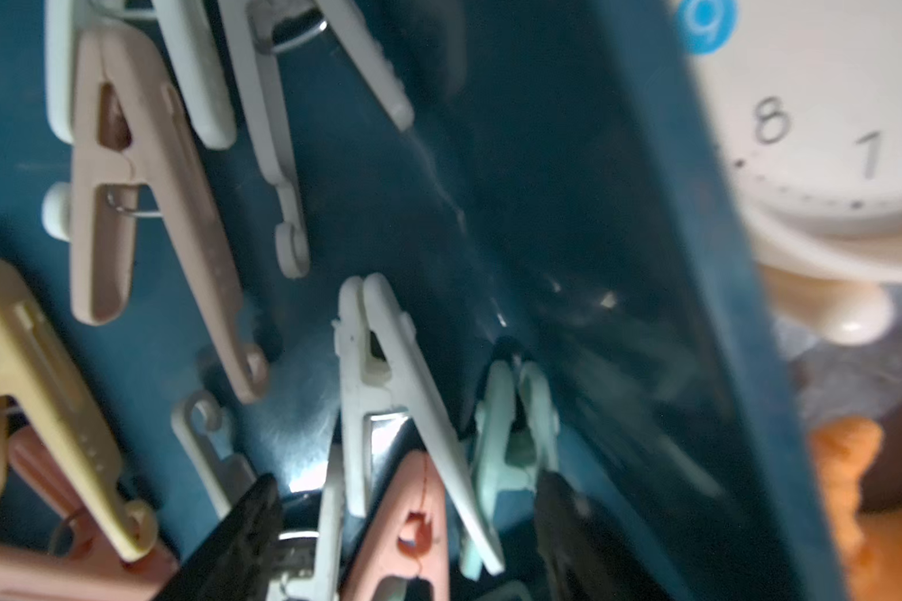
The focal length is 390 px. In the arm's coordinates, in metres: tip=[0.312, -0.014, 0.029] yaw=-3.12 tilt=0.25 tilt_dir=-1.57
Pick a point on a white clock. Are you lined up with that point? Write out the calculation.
White clock: at (817, 117)
Spot straight below the gripper: (401, 486)
Gap right in the image ≈ 0.071 m
Gap up in the image ≈ 0.080 m
Image right, in the arm's axes = (cos(yaw), sin(yaw)) = (cos(-3.12), sin(-3.12)) = (-1.000, -0.022)
Image up, in the arm's axes = (-sin(yaw), cos(yaw)) = (0.022, -1.000)
Move = gap right × image right + gap up × image up = 0.071 × (-1.000, -0.022) + 0.080 × (0.022, -1.000) = (-0.069, -0.082) m
New position = tip + move = (0.312, -0.014) + (-0.069, -0.082) = (0.243, -0.096) m
Length of the move = √((-0.069)² + (-0.082)²) = 0.107 m
Lined up (within 0.02 m)? 0.107 ≥ 0.02, so no
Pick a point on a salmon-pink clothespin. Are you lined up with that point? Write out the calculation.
Salmon-pink clothespin: at (407, 537)
Spot straight below the gripper: (401, 486)
Gap right in the image ≈ 0.001 m
Gap up in the image ≈ -0.014 m
Image right, in the arm's axes = (cos(yaw), sin(yaw)) = (cos(-3.12), sin(-3.12)) = (-1.000, -0.022)
Image up, in the arm's axes = (-sin(yaw), cos(yaw)) = (0.022, -1.000)
Move = gap right × image right + gap up × image up = 0.001 × (-1.000, -0.022) + (-0.014) × (0.022, -1.000) = (-0.001, 0.014) m
New position = tip + move = (0.312, -0.014) + (-0.001, 0.014) = (0.311, 0.000) m
Length of the move = √((-0.001)² + 0.014²) = 0.014 m
Lined up (within 0.02 m)? 0.014 < 0.02, so yes
